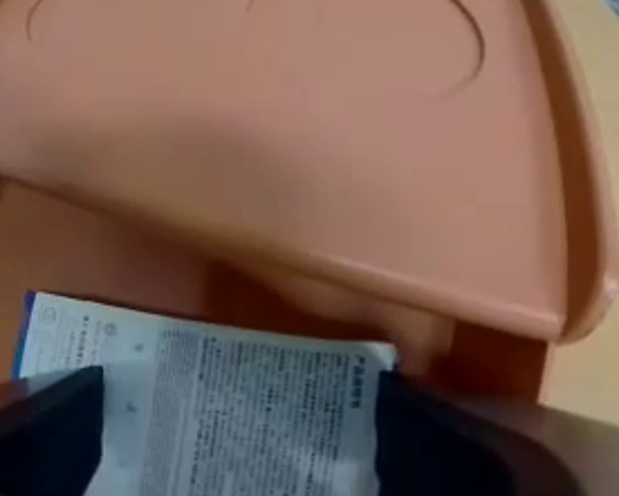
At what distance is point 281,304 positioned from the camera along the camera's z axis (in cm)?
14.0

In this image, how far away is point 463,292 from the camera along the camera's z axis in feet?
0.270

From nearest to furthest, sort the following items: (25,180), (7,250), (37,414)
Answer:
(37,414) < (25,180) < (7,250)

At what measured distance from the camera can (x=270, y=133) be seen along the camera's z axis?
0.089 meters

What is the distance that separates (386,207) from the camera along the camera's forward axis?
0.086 metres

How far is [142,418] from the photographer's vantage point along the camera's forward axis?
10.7 cm

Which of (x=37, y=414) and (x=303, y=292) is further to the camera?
(x=303, y=292)

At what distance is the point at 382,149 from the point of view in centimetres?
9.0

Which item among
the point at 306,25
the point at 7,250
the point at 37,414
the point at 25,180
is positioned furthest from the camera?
the point at 7,250

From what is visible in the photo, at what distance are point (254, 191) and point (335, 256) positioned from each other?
0.026 metres

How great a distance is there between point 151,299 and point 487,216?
0.128 meters

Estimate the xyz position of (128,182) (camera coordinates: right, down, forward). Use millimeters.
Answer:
(-48, -17, 81)

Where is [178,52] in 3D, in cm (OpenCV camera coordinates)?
(-4.1, -6.4, 9.4)

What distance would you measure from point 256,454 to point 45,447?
7.3 centimetres

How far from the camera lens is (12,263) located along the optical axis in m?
0.131

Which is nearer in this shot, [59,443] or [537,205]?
[59,443]

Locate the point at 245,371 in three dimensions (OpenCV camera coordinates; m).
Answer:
(-0.021, 0.044, 0.116)

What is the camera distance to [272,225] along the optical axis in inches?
3.23

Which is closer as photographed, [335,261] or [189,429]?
[335,261]

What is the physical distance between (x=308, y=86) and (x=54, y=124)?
0.081 m

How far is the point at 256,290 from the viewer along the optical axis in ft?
0.460

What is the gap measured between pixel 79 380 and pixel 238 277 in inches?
3.09

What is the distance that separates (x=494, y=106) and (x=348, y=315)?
0.304 ft
